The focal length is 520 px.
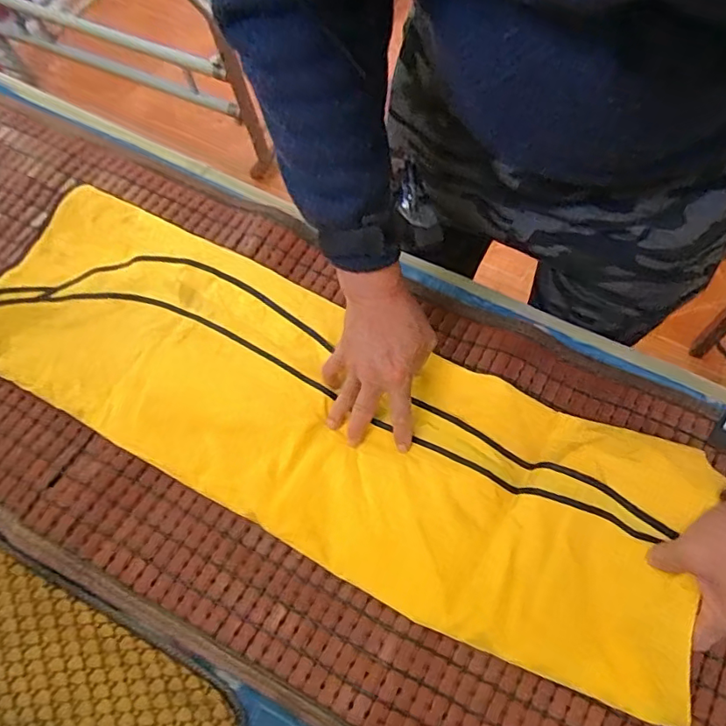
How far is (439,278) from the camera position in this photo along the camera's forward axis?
67.6 cm

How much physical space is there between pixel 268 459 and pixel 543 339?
0.344m

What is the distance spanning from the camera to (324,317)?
637 millimetres

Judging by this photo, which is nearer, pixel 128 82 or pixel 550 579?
pixel 550 579

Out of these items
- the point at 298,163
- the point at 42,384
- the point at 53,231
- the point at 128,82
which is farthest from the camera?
the point at 128,82

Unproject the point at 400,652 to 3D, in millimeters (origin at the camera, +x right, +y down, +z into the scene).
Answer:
(36, 273, 456)

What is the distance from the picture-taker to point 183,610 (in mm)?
504

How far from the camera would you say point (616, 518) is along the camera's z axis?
430 mm

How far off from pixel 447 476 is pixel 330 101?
1.120 feet

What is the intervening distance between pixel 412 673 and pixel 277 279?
0.464 meters

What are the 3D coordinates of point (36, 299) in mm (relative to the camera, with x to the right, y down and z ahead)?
(-380, -68, 673)

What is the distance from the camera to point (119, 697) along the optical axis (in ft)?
1.494

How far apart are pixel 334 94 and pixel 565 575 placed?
0.444 m

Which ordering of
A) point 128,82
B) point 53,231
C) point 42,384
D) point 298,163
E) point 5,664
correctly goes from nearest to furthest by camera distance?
1. point 298,163
2. point 5,664
3. point 42,384
4. point 53,231
5. point 128,82

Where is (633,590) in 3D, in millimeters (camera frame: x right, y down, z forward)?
(248, 208, 429)

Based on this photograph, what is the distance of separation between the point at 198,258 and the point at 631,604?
61.8 cm

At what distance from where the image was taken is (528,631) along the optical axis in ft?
1.436

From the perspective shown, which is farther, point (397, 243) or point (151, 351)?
point (151, 351)

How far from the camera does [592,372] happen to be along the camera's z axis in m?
0.580

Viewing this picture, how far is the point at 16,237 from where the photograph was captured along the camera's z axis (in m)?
0.739

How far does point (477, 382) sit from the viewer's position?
572 millimetres

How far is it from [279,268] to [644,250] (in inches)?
16.46
